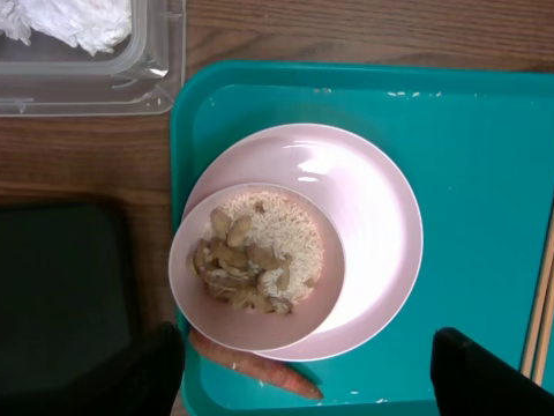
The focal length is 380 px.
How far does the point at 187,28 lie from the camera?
11.09 inches

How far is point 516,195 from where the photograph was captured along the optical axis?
30.2cm

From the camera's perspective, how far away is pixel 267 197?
282 millimetres

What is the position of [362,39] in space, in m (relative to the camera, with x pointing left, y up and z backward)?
(-0.067, 0.130, -0.285)

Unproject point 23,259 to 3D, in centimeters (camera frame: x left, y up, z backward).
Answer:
(19.0, -3.9, -29.8)

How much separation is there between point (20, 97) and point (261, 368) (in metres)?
0.27

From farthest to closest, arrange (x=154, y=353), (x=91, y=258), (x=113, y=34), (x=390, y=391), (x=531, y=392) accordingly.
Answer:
(x=390, y=391) > (x=91, y=258) > (x=113, y=34) > (x=154, y=353) > (x=531, y=392)

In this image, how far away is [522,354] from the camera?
12.84 inches

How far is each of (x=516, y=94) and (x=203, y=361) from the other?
0.34 metres

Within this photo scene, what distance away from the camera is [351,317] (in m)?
0.31

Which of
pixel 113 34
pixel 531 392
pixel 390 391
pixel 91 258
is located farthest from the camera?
pixel 390 391

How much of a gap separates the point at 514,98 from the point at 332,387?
29.0 centimetres

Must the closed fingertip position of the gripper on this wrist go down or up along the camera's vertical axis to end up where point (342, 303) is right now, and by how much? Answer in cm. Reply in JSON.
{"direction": "down", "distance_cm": 4.6}

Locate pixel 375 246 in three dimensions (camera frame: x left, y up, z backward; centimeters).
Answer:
(-8.1, -3.2, -30.0)

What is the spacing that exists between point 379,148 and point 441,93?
0.07 metres

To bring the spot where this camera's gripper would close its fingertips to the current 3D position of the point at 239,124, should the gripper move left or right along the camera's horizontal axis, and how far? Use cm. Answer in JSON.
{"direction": "left", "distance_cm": 3.5}

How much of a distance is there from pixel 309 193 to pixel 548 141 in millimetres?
209

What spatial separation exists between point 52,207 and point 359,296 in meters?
0.25

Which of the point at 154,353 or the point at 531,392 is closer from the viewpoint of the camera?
the point at 531,392

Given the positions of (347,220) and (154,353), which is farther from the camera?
(347,220)

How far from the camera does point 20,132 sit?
11.43 inches

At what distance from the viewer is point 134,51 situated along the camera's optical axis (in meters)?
0.27

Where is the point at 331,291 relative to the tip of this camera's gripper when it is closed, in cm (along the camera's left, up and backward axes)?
(-3.3, -2.7, -17.6)

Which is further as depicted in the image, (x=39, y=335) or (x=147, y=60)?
(x=39, y=335)

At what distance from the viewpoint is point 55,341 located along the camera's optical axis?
1.012 ft

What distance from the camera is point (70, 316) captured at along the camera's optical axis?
305 millimetres

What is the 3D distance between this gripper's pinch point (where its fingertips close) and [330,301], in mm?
179
